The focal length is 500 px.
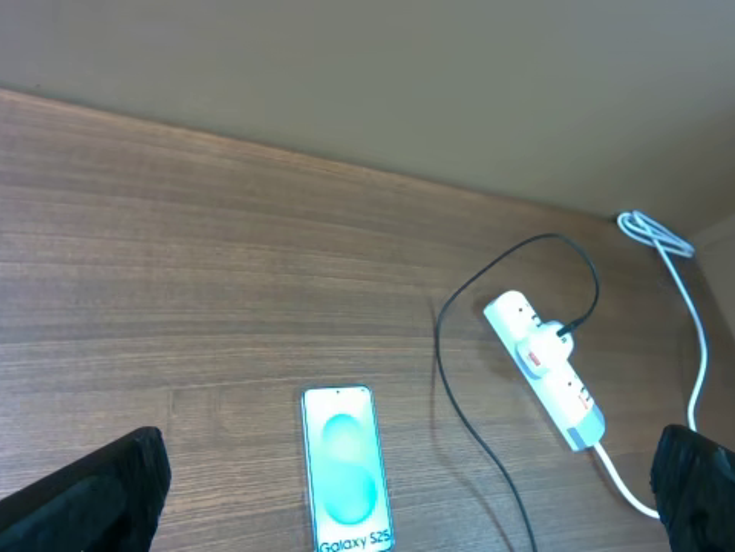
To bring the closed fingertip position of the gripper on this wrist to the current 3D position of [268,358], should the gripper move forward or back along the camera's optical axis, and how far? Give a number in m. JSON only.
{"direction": "forward", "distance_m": 0.377}

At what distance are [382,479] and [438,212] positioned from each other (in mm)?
355

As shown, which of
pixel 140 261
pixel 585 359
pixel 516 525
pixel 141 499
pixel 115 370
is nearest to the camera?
pixel 141 499

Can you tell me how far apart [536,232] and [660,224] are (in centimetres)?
32.9

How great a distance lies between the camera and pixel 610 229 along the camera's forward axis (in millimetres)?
844

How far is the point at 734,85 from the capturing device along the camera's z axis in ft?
1.92

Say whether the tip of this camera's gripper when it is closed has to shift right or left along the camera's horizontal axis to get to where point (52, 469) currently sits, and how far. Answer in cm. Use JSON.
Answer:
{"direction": "left", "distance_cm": 22.8}

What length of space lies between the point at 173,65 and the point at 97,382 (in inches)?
11.65

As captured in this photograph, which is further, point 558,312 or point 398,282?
point 558,312

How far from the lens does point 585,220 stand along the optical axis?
821 mm

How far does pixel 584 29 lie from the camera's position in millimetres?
493

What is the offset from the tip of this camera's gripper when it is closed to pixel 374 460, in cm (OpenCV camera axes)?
(-0.1, 13.6, 36.3)

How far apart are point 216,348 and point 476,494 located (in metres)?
0.29

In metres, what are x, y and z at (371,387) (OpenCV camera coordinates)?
(0.005, 0.112, 0.502)

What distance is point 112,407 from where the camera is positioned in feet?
1.31

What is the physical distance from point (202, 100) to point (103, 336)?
0.850 feet

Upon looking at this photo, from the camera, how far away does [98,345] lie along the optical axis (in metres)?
0.42

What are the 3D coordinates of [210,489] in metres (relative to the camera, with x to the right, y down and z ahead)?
(-0.123, 0.168, 0.400)

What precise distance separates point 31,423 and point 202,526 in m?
0.14

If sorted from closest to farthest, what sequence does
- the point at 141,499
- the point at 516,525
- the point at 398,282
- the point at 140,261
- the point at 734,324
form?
the point at 141,499 → the point at 140,261 → the point at 516,525 → the point at 398,282 → the point at 734,324

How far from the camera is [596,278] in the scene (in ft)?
2.42

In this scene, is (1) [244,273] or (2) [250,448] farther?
(1) [244,273]

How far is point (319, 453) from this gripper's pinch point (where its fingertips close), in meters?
0.37

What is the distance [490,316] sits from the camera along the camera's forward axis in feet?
2.00

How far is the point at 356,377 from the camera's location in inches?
19.65

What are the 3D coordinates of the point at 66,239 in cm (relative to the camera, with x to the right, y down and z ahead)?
(-25.5, -3.1, 44.5)

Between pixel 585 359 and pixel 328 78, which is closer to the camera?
pixel 328 78
